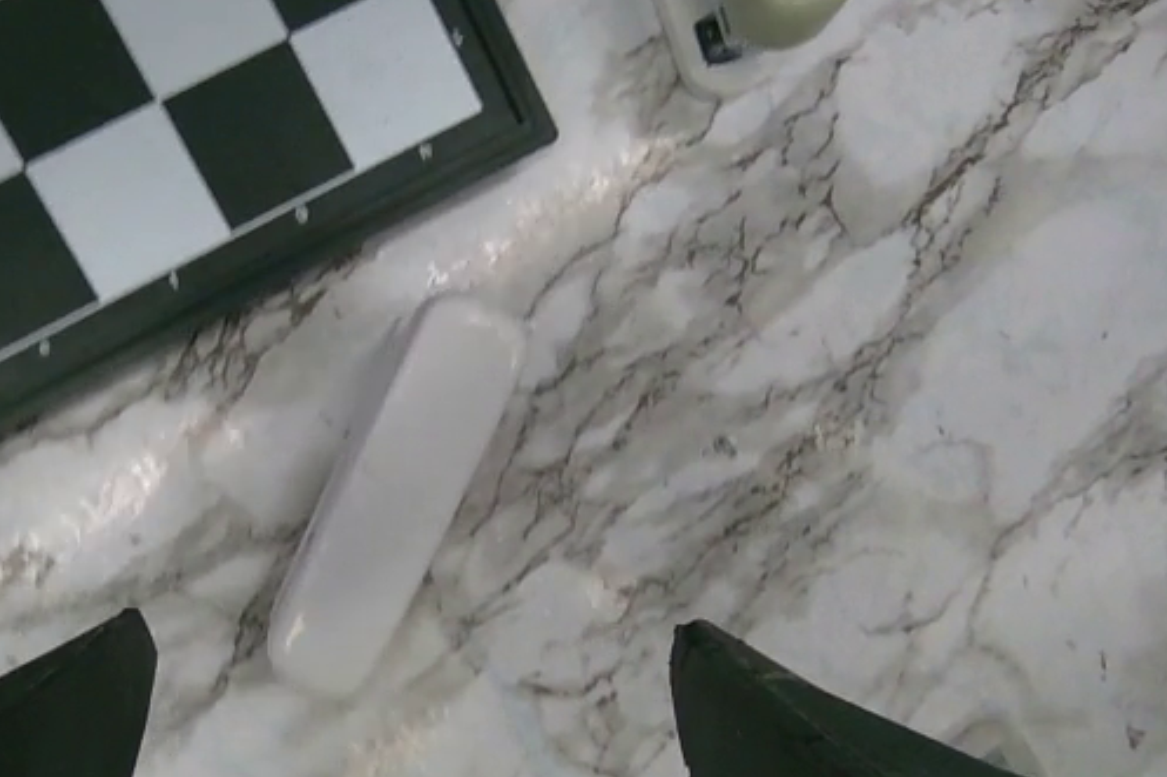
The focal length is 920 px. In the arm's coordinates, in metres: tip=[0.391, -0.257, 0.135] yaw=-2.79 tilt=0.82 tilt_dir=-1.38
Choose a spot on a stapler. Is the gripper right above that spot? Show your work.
Stapler: at (736, 8)
Spot straight below the gripper: (370, 583)
Offset right in the picture: about 0.089 m
Offset up in the picture: about 0.139 m
Picture right, in the arm's axes = (cos(yaw), sin(yaw)) = (cos(-2.79), sin(-2.79)) = (-0.939, -0.344)
Picture up, in the arm's axes = (-sin(yaw), cos(yaw)) = (0.344, -0.939)
Move = offset right * picture right + offset up * picture up = 0.089 * (-0.939, -0.344) + 0.139 * (0.344, -0.939) = (-0.036, -0.161) m
Target = tip + move = (0.391, -0.257) + (-0.036, -0.161) = (0.355, -0.418) m
Length of the move = sqrt((-0.036)^2 + (-0.161)^2) = 0.165 m
Lined up (within 0.02 m)? 0.165 >= 0.02, so no
